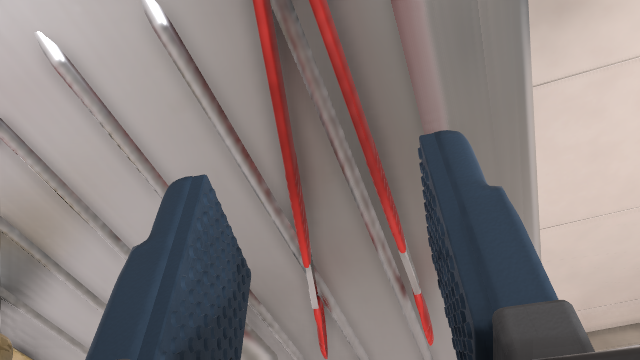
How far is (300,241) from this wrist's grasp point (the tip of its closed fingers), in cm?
11.1

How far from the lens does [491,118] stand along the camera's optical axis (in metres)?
0.22

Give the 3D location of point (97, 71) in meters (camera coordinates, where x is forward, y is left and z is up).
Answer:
(0.202, 0.089, 0.043)

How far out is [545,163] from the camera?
1482mm

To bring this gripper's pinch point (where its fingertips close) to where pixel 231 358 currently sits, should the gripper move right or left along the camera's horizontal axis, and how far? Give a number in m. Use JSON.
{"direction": "left", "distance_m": 0.022}

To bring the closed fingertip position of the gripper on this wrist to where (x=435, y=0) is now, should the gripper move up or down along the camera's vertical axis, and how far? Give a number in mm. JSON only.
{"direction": "up", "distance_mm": 72}

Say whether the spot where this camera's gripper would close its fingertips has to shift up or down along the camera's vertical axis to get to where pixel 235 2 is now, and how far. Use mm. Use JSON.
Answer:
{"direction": "up", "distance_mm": 73}

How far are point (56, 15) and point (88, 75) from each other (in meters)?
0.03

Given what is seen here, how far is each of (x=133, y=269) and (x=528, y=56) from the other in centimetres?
16.5

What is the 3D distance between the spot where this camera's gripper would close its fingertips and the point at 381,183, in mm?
87

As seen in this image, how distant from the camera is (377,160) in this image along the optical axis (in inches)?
8.22

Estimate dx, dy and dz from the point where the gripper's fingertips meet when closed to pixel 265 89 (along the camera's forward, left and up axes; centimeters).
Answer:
(7.9, 2.4, 4.6)

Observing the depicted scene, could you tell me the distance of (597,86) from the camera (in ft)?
4.26

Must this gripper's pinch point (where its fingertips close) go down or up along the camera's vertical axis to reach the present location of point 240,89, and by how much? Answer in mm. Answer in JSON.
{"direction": "up", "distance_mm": 46}

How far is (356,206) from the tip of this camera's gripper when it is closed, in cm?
13.3

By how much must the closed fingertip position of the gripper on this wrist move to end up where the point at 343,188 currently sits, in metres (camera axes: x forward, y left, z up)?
(0.122, -0.010, 0.004)

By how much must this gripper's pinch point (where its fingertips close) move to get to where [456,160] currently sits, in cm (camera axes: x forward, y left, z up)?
(-2.6, -2.7, 1.2)

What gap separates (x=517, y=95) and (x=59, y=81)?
0.19 meters

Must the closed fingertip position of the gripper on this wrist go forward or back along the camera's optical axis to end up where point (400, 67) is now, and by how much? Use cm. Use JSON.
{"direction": "forward", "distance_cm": 7.4}

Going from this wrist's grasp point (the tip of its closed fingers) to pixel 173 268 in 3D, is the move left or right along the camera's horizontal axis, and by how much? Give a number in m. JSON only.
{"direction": "left", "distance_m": 0.030}
